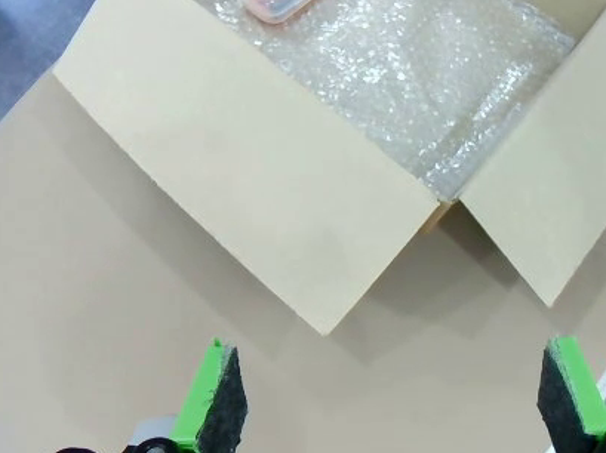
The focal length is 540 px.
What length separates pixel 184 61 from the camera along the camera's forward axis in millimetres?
399

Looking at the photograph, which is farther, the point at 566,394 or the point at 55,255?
the point at 55,255

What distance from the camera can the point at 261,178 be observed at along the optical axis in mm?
385

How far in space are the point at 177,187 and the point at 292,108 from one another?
4.34 inches

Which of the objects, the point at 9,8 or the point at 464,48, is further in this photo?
the point at 9,8

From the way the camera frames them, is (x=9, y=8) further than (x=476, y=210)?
Yes

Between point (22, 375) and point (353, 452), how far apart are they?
0.990 feet

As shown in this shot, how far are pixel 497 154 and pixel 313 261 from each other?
0.147 meters

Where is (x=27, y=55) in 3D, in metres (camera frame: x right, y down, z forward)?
(-0.912, -0.539, 1.534)

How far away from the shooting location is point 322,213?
0.372m

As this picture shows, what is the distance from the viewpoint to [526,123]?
0.348 m

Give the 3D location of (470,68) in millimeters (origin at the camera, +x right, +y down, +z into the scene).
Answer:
(153, -147, 465)

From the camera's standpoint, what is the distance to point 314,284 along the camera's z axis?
37.9 cm

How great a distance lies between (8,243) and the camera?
0.463 meters

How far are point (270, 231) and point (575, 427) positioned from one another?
0.302 m

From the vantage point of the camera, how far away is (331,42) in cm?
47.4

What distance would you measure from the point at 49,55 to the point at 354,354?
1.528 metres

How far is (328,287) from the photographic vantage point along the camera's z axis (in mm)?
376

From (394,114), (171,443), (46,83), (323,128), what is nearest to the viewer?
(171,443)

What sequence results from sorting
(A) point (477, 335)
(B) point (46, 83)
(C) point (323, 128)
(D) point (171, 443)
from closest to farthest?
(D) point (171, 443) → (C) point (323, 128) → (A) point (477, 335) → (B) point (46, 83)

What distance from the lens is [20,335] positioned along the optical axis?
44.4cm

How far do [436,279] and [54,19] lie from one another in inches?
63.93

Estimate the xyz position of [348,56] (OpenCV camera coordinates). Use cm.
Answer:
(4.0, -15.4, 47.1)
